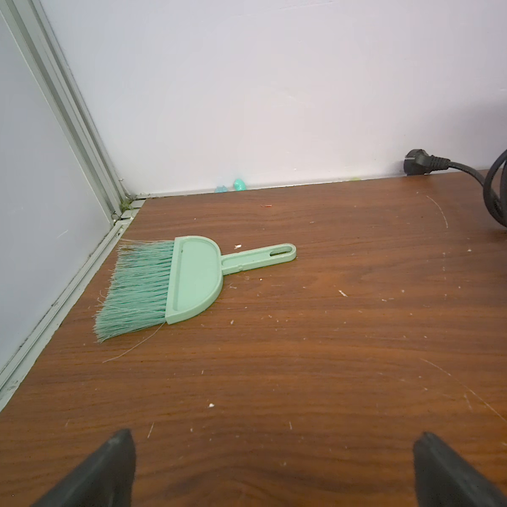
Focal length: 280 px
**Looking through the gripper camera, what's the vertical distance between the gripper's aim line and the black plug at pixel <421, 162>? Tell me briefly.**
Estimate: 3.0 centimetres up.

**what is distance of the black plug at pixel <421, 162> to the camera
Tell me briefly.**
Looks like 39.0 centimetres.

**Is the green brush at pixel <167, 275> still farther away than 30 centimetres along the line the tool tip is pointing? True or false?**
false

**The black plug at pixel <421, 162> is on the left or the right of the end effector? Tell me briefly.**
Going by the photo, right.

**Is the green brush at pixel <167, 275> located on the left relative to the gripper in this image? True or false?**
true

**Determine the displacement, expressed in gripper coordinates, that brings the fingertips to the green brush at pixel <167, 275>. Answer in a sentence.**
You'd move 10.3 centimetres left, 5.0 centimetres down and 18.9 centimetres forward.

